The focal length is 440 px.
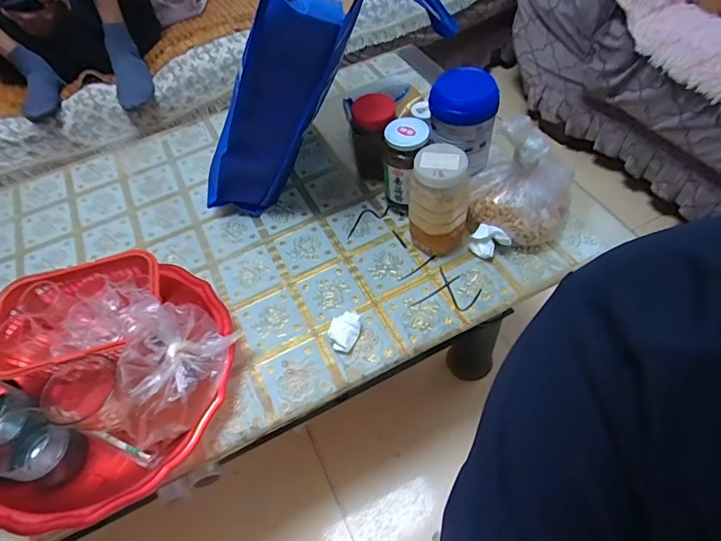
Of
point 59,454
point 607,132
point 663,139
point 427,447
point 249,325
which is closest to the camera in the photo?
point 59,454

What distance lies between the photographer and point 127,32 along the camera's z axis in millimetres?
1270

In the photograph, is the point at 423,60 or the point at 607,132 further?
the point at 607,132

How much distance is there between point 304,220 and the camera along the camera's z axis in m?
0.782

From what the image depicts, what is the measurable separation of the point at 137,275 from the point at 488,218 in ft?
1.736

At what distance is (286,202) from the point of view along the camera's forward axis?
0.818 m

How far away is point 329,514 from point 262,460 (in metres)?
0.181

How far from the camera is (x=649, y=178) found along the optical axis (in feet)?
4.017

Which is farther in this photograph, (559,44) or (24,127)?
(559,44)

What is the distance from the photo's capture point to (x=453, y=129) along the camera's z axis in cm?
66.8

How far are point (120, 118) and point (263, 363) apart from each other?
40.93 inches

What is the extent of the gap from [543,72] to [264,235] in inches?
45.43

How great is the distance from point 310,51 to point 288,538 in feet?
2.963

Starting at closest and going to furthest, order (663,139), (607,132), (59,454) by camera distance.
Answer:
(59,454)
(663,139)
(607,132)

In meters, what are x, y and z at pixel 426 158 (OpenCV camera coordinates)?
(0.088, -0.149, 0.593)

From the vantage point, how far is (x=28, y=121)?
1192mm

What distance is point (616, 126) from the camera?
128.8 cm

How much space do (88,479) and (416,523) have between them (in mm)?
602

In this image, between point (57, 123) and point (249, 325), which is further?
point (57, 123)

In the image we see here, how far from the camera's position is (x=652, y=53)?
1.026 metres

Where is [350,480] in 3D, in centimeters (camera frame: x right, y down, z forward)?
(-2.2, 45.6, 96.0)

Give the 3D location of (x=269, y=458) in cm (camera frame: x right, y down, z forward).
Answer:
(-19.7, 40.9, 96.3)

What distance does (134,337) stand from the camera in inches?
21.33
